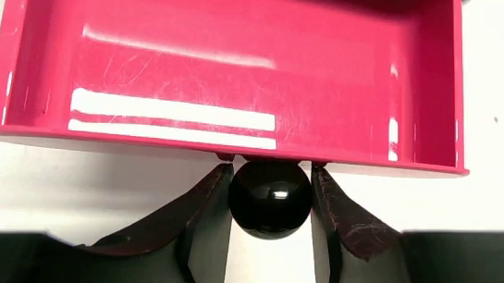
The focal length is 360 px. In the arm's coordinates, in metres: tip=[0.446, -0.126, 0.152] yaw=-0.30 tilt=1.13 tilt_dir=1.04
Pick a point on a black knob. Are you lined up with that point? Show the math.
Black knob: at (268, 190)
Where the gripper would land if lowered vertically: (272, 174)
Gap right in the image ~ -0.009 m
Gap up in the image ~ -0.007 m
Image right, in the arm's axes = (cos(yaw), sin(yaw)) = (cos(-0.30), sin(-0.30)) = (0.955, -0.296)
Image up, in the arm's axes = (-sin(yaw), cos(yaw)) = (0.296, 0.955)
Move = gap right * image right + gap up * image up = -0.009 * (0.955, -0.296) + (-0.007) * (0.296, 0.955) = (-0.011, -0.004) m
Target = tip + move = (0.446, -0.126) + (-0.011, -0.004) = (0.435, -0.130) m
Distance to move = sqrt((-0.011)**2 + (-0.004)**2) = 0.012 m
Lined up (within 0.02 m)? 0.012 < 0.02, so yes
